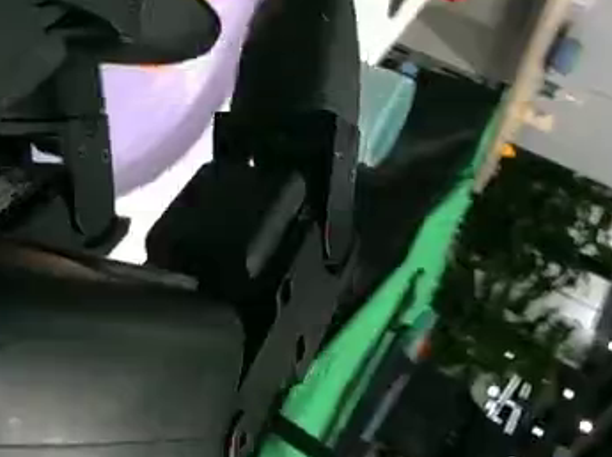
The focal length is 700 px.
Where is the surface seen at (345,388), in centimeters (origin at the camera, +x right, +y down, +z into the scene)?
(5.7, 24.3, 109.8)

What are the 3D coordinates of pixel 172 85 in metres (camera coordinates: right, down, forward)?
(-0.077, -0.083, 0.394)

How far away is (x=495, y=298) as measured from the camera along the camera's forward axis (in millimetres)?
4167

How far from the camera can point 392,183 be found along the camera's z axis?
1.106m

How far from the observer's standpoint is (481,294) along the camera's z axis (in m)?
4.175

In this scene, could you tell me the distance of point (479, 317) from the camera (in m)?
4.163

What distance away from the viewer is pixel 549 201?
4.026 m

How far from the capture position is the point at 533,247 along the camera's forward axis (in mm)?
4108

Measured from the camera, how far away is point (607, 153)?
2485mm

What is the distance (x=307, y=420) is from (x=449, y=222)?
51.4cm

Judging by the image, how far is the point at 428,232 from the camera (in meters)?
1.168

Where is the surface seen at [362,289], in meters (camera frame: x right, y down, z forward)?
(0.078, 0.085, 1.007)

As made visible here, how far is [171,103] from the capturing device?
1.307ft
